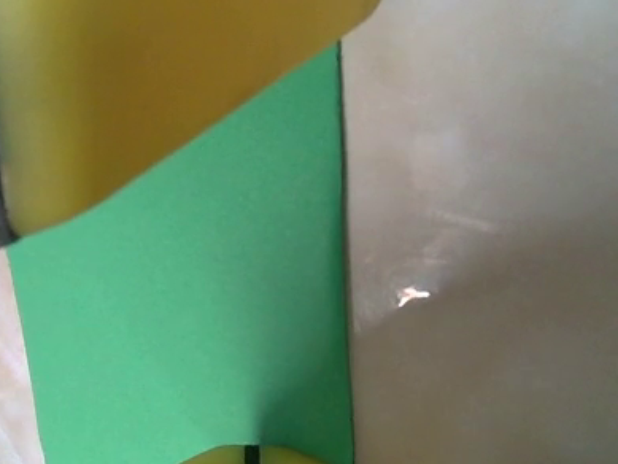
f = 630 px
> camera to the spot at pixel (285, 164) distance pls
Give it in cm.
7.5cm.
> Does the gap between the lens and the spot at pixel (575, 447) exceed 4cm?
Yes.
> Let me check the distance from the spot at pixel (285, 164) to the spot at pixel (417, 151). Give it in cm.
1.8cm.
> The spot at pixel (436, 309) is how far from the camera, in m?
0.067m.
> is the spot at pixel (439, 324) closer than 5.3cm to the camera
No.
